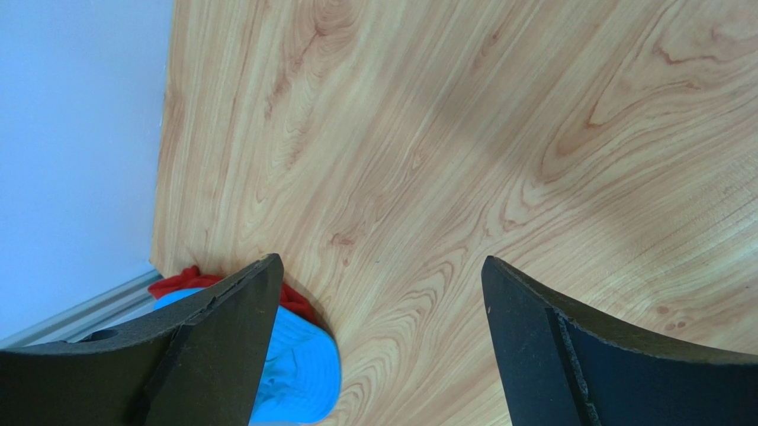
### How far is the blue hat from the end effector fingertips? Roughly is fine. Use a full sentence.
The distance separating the blue hat from the fingertips is 33 cm.

